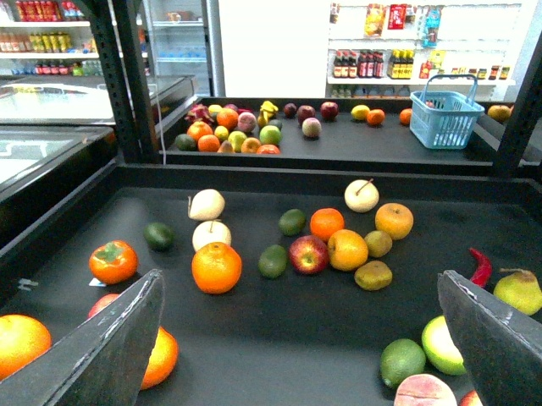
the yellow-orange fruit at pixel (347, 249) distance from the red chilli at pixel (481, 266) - 290 mm
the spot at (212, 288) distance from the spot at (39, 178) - 566 mm
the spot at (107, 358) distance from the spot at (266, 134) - 1461 mm
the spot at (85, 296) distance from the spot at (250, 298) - 332 mm
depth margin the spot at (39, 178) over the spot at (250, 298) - 183 mm
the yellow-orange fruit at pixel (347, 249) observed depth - 704 mm
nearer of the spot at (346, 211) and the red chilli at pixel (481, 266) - the red chilli at pixel (481, 266)
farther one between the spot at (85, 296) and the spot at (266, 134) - the spot at (266, 134)
